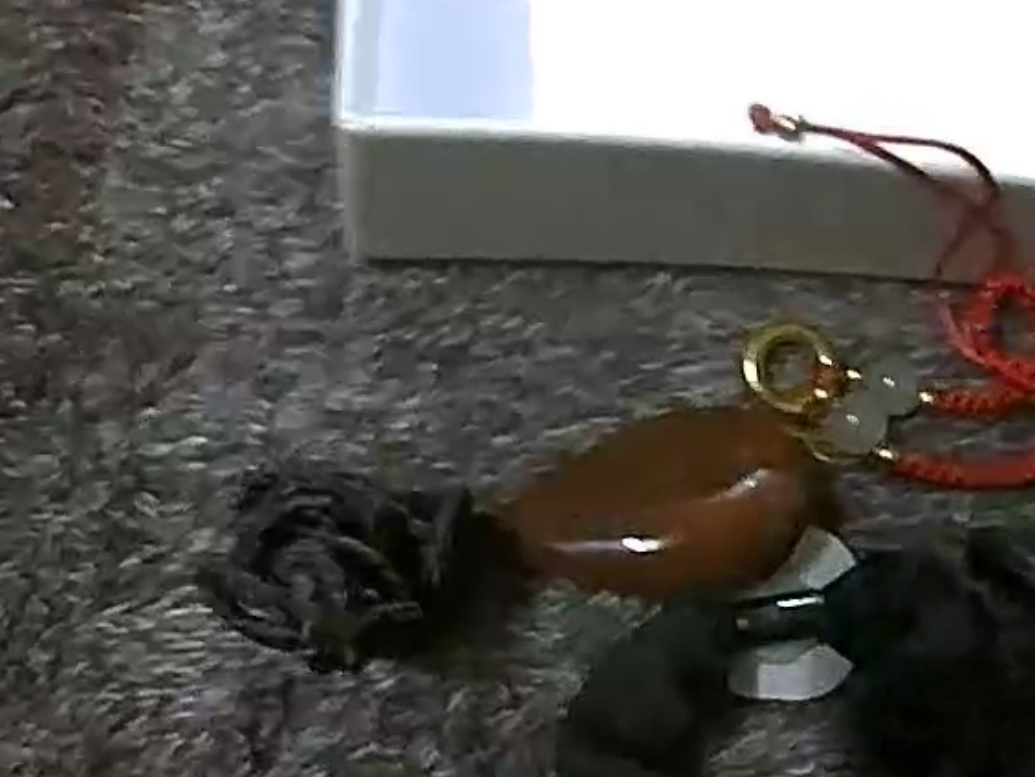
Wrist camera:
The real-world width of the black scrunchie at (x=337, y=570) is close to 30mm.
